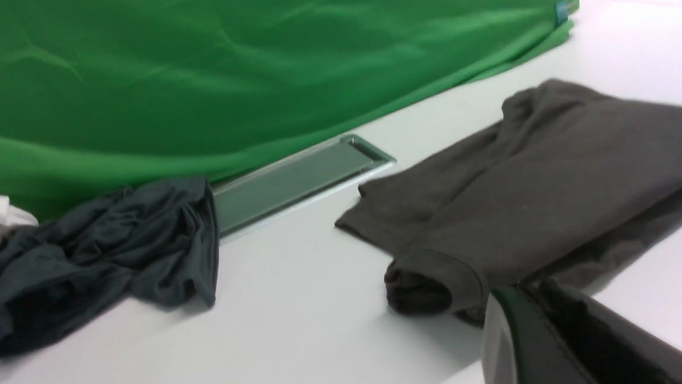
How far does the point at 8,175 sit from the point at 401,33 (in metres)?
0.490

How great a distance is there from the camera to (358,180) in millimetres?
598

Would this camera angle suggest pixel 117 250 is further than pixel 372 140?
No

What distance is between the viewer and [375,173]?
605 millimetres

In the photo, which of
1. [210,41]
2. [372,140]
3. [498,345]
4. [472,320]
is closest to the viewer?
[498,345]

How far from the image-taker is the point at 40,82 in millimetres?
543

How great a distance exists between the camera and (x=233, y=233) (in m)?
0.563

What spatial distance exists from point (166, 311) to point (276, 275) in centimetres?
10.2

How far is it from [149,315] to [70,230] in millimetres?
142

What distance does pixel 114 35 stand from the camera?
55.8cm

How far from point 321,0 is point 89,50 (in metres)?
0.266

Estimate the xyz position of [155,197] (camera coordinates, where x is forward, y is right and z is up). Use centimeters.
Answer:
(54.8, -19.1, -0.6)

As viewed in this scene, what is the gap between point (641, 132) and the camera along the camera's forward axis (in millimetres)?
506

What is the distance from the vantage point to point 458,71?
0.761 meters

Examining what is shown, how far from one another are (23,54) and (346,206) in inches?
14.06

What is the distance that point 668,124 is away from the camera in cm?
50.7

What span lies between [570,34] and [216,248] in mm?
641

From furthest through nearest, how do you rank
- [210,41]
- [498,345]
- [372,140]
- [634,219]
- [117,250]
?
[372,140]
[210,41]
[117,250]
[634,219]
[498,345]

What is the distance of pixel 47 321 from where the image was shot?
47.3 centimetres

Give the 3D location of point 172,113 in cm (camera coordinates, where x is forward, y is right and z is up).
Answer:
(60.9, -19.3, 9.0)

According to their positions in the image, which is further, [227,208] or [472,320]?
[227,208]

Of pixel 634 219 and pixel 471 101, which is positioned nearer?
pixel 634 219

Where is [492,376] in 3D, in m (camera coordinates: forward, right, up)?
(0.111, 0.031, -0.038)
